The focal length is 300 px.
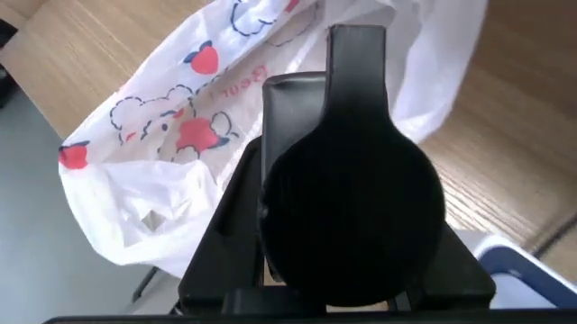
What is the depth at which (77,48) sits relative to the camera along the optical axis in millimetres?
380

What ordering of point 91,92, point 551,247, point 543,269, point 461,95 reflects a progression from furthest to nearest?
point 91,92 → point 461,95 → point 551,247 → point 543,269

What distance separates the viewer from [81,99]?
0.35 meters

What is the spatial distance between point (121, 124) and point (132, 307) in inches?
39.85

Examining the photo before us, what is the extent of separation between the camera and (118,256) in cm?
17.7

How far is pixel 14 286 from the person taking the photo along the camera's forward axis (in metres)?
1.13

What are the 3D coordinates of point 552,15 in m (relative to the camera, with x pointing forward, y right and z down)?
(0.259, 0.239, -0.130)

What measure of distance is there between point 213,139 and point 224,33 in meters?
0.10

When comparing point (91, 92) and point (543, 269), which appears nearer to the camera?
point (543, 269)

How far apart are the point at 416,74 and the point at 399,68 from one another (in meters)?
0.06

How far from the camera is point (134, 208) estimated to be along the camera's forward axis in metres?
0.22

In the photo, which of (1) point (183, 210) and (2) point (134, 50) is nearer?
(1) point (183, 210)

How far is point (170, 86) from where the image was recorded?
10.14 inches

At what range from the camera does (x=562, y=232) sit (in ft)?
0.69

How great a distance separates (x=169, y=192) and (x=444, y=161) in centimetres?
23.5

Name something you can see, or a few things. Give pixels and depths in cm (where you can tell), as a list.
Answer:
- dark box [290,110]
- bag [171,135]: 30.0 cm

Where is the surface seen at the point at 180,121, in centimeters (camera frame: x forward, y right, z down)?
(30.4, -10.8, -4.2)

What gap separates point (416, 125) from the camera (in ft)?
0.68
